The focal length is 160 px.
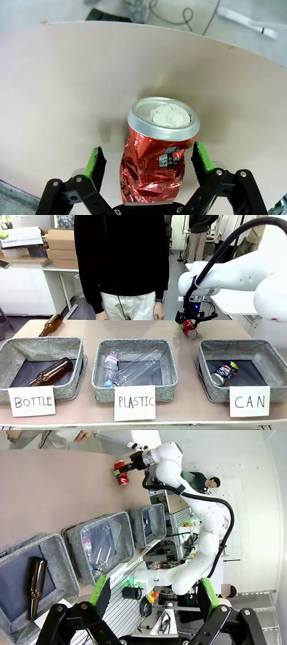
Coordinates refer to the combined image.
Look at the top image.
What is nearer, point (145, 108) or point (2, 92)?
point (145, 108)

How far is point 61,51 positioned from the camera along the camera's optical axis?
116mm

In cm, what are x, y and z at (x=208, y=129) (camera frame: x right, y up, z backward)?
(6.0, -1.7, -14.3)

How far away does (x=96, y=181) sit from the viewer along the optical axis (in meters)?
0.11

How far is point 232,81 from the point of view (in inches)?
4.70

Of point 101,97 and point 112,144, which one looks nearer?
point 101,97

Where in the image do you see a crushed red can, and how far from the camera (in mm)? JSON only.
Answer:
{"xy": [155, 163], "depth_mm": 111}

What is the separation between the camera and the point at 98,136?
0.511 ft

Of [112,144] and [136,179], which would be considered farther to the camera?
[112,144]

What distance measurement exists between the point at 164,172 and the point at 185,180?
87mm

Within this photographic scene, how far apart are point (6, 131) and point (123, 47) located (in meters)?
0.20

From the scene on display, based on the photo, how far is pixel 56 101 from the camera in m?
0.14

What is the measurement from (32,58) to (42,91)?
1.30 inches

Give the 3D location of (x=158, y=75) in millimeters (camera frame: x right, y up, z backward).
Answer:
(11, 27, -122)

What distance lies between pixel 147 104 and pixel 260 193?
9.8 cm

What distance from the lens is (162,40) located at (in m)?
0.11

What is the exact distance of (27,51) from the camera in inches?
4.54

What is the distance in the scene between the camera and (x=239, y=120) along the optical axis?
5.38 inches
